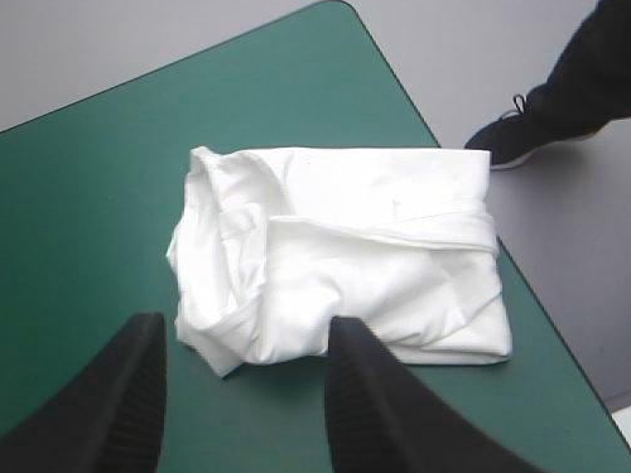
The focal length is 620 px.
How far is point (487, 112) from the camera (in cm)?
131.6
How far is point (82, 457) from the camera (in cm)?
7.2
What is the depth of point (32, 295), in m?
0.577
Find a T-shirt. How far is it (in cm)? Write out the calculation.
Location: (342, 257)
Endpoints: (171, 264), (497, 248)
Size in pixels = √((497 - 171)² + (264 - 248)²) = 326 px
Real size ≈ 26.0 cm
Distance = focal length · real size / size in pixels = 620 · 26.0 / 326 = 49.4 cm
